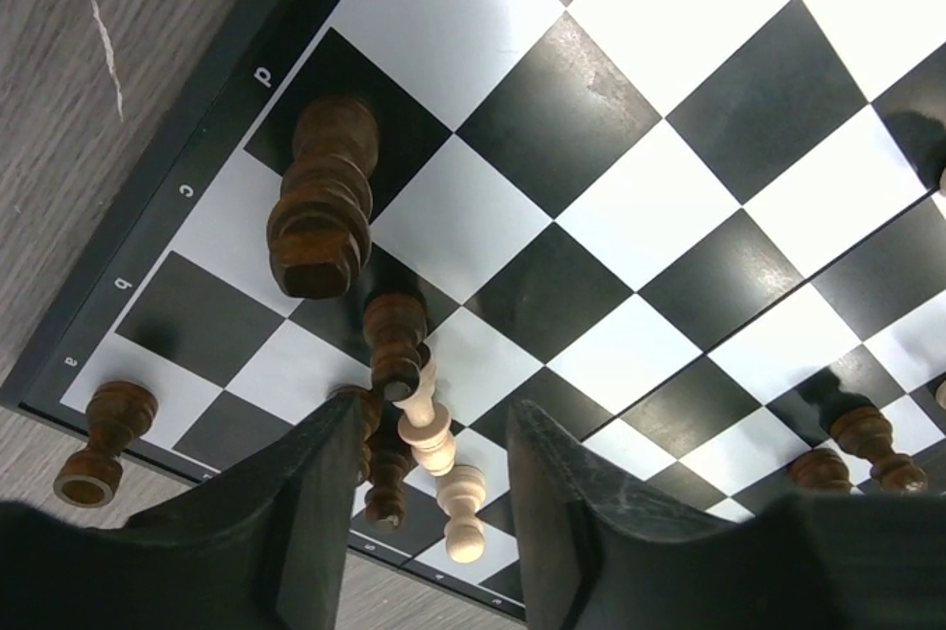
**Question:** How far does the TCP still need to travel forward to reach the level of the board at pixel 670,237?
**Answer:** about 2.9 cm

**Question:** My fingers vs the dark brown pawn at pixel 121,409: how far apart, left to right?
**Answer:** left 8.2 cm

**Question:** sideways offset the board vs gripper
**Answer:** right 5.8 cm

